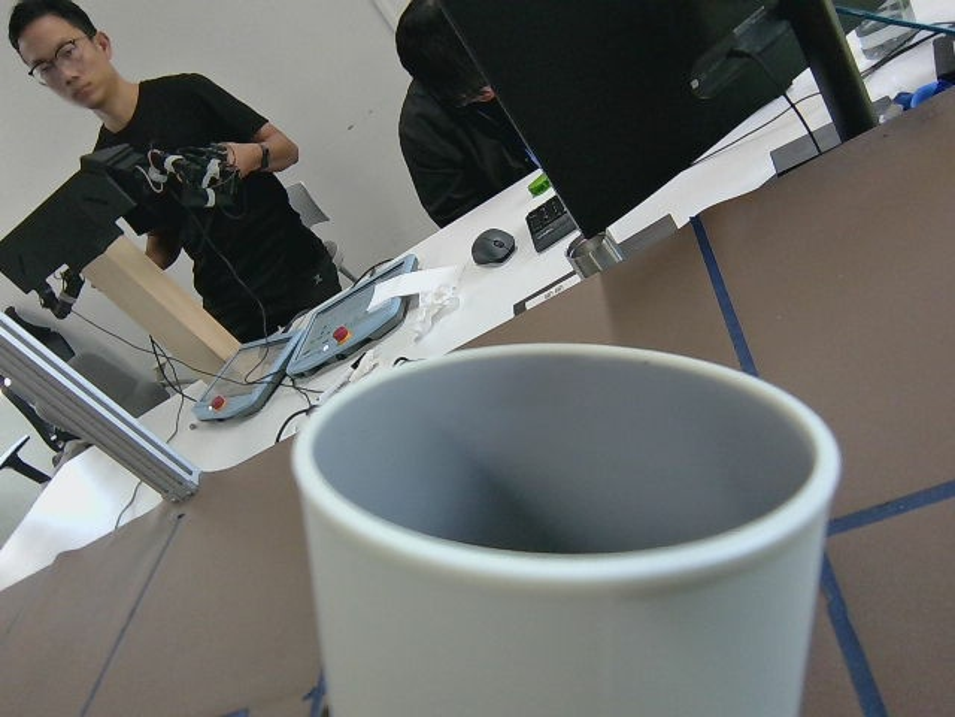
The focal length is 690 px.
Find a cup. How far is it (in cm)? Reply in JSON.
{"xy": [555, 529], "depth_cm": 15.2}
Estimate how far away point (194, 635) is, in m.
0.75
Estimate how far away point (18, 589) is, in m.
1.22
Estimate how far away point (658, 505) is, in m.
0.14
